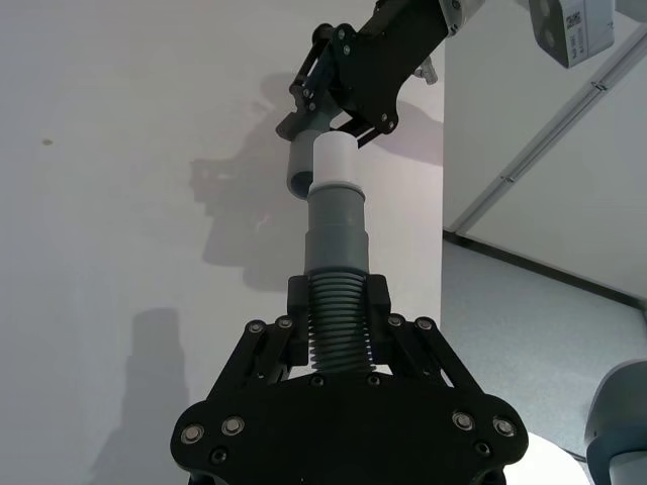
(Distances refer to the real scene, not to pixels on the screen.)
1. Compute the norm of the vector from the spot at pixel (165,407) to the spot at pixel (637,299). Roughly is fine.
Somewhere around 199 cm.
2. Okay, the spot at pixel (449,184) versus the spot at pixel (351,204): which one's closer to the camera?
I'd say the spot at pixel (351,204).
3. What's the depth of the spot at pixel (637,299) in this frame? Roughly is fine.
Roughly 163 cm.
